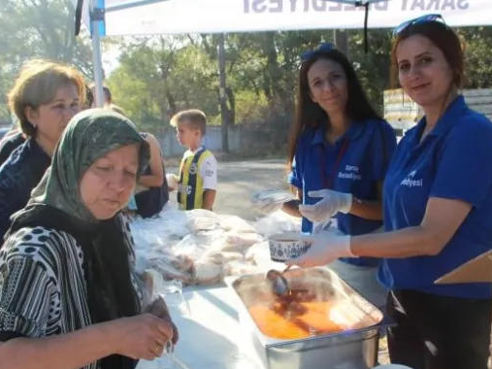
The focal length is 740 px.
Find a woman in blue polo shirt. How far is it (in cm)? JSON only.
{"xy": [434, 221], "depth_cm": 170.4}
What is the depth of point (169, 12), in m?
2.84
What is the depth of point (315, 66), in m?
2.26
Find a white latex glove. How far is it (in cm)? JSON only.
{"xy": [323, 251], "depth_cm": 185.3}
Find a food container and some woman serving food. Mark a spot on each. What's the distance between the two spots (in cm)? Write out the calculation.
Food container: at (313, 350), depth ~ 161.2 cm
Woman serving food: at (339, 159), depth ~ 225.6 cm
Offset across the image ~ 47.5 cm
Depth offset = 225.6 - 161.2 = 64.4 cm
Straight-line distance = sqrt(offset across the image**2 + depth offset**2) = sqrt(47.5**2 + 64.4**2) = 80.0 cm
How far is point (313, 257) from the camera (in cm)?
184.9
